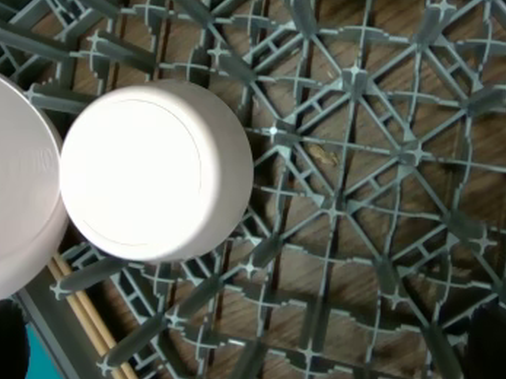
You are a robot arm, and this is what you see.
(1) In the left-right direction, how far is the white bowl @ x=156, y=156 from the fingers?
Solution: 5.0 cm left
(2) Would the gripper still be short of the white bowl @ x=156, y=156 after advancing 9 cm in the direction it points? True or false?
Solution: true
